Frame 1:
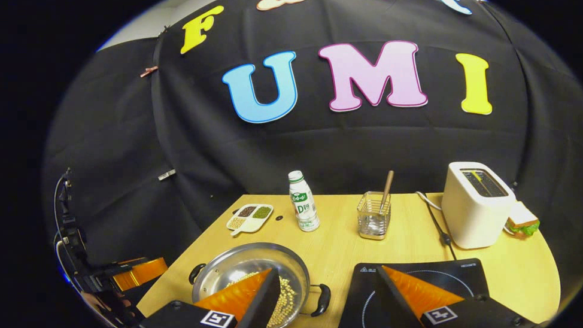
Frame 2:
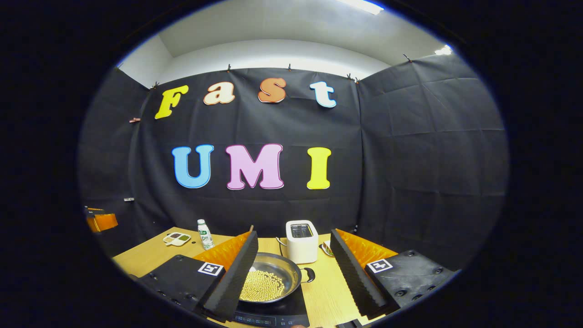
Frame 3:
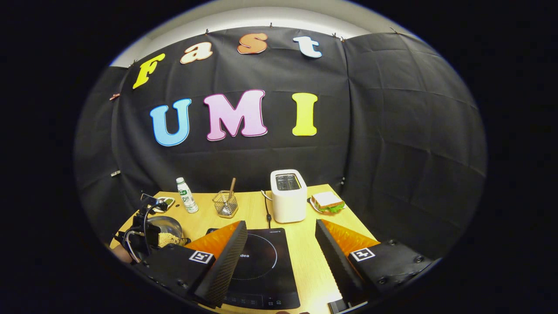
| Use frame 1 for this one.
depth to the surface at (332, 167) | 82.1 cm |
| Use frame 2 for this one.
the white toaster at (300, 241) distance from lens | 50.5 cm |
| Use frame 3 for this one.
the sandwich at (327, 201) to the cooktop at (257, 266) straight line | 39.8 cm |
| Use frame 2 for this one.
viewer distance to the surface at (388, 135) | 85.6 cm |
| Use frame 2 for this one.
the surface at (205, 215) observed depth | 86.6 cm |
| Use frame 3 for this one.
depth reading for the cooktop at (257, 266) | 26.1 cm |
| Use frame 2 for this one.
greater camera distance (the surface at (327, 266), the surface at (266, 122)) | The surface at (266, 122) |
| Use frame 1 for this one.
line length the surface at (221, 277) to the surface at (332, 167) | 64.5 cm |
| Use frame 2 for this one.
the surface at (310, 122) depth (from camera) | 102.2 cm |
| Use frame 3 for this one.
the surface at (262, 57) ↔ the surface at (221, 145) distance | 73.3 cm |
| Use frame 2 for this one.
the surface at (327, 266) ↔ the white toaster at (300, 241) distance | 19.6 cm |
